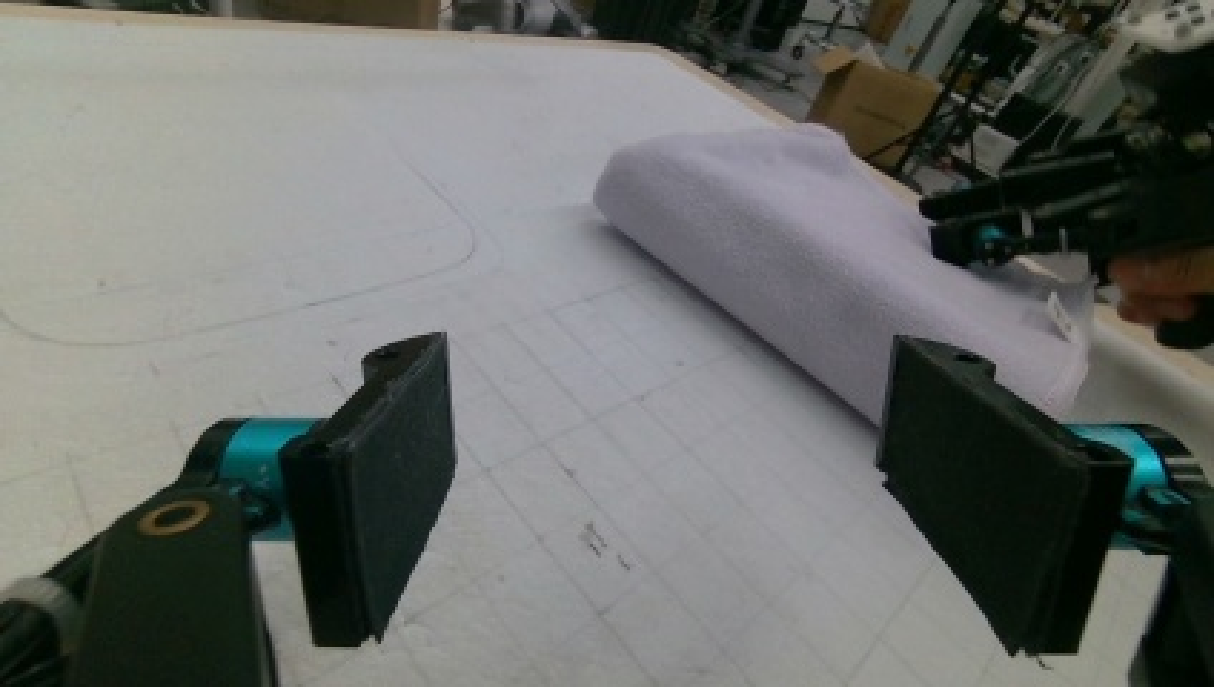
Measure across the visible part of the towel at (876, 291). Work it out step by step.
True span ≈ 18.9 cm
Edges: (634, 147), (1070, 406)
Span in the image = √((1070 - 634)² + (406 - 147)²) = 507 px
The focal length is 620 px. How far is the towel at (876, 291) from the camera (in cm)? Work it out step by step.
Depth = focal length × true span / span in the image = 620 × 18.9 / 507 = 23.1 cm
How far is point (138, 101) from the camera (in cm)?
25.2
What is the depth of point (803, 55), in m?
3.940
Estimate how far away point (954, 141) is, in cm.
276.5
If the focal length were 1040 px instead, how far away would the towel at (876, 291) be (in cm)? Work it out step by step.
Depth = focal length × true span / span in the image = 1040 × 18.9 / 507 = 38.8 cm
